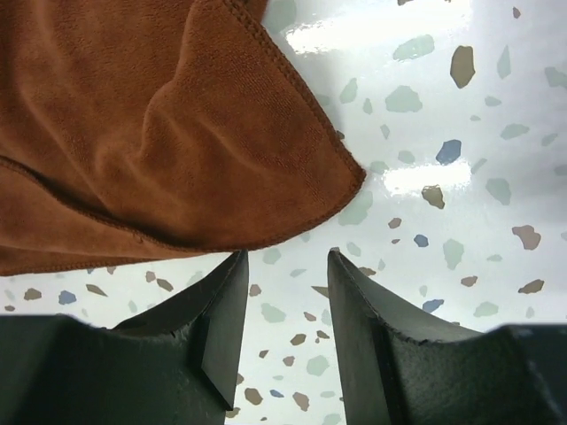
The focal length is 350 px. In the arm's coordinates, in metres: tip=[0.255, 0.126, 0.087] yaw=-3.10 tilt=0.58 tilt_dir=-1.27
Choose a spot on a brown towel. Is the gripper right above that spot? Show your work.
Brown towel: pixel (164, 135)
Spot straight below the gripper: (307, 211)
Gap right in the picture ≈ -0.081 m
Gap up in the picture ≈ 0.047 m
Picture right, in the arm's axes = (cos(yaw), sin(yaw)) = (cos(-3.10), sin(-3.10)) = (-0.999, -0.042)
Picture up, in the arm's axes = (-sin(yaw), cos(yaw)) = (0.042, -0.999)
Move = gap right * picture right + gap up * picture up = -0.081 * (-0.999, -0.042) + 0.047 * (0.042, -0.999) = (0.083, -0.044) m
New position = tip + move = (0.255, 0.126) + (0.083, -0.044) = (0.338, 0.082) m
Distance to move = sqrt(0.083^2 + (-0.044)^2) = 0.094 m
Lined up (within 0.02 m)? 0.094 >= 0.02, so no
